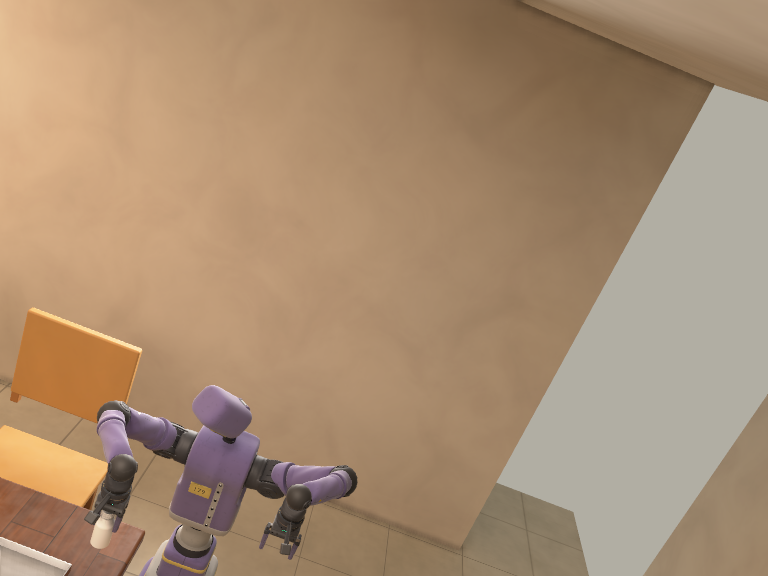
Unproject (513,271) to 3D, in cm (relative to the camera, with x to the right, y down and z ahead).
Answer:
(58.8, -7.5, 332.5)

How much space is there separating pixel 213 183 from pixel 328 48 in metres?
0.791

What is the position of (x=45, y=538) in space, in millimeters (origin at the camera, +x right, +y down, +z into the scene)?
(-963, 713, 2084)

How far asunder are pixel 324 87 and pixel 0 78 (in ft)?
4.686

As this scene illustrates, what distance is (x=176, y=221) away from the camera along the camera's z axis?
337.2 centimetres

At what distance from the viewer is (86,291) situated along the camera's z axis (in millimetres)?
3540

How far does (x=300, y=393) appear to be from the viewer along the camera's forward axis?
3.648 meters

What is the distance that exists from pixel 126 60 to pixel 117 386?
141.0cm

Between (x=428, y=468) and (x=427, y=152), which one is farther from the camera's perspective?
(x=428, y=468)

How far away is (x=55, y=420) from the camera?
3.648 meters

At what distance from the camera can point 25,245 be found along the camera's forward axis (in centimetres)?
347.9

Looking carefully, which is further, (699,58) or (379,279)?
(379,279)

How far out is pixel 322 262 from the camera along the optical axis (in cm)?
338.5

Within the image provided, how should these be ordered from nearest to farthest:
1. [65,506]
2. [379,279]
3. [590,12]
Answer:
[590,12] < [65,506] < [379,279]

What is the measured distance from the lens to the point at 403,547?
3775 millimetres

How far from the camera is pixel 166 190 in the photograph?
332.2cm

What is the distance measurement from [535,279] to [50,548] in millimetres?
2203

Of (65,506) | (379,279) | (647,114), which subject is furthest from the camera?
(379,279)

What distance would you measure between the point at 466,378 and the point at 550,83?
4.635 ft

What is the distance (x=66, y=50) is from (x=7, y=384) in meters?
1.728

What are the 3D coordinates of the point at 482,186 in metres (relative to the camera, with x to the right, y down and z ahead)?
(0.430, -0.443, 3.196)

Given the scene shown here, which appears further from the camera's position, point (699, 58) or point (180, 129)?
point (180, 129)

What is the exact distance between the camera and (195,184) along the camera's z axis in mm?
3300
